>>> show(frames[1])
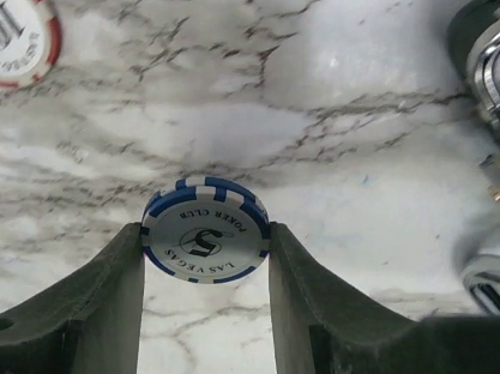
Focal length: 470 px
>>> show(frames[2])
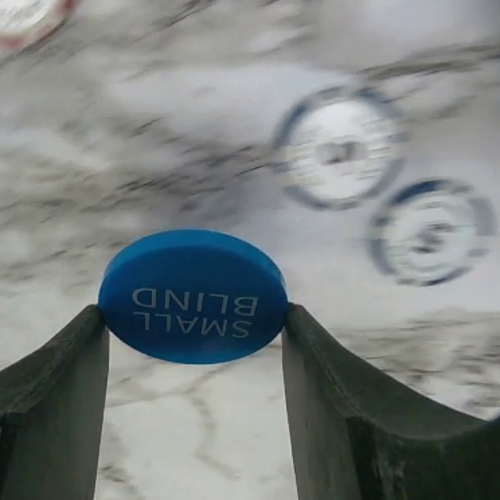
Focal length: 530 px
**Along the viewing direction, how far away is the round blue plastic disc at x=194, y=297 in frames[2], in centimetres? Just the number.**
13.5

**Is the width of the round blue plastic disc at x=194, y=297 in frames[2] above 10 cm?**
nope

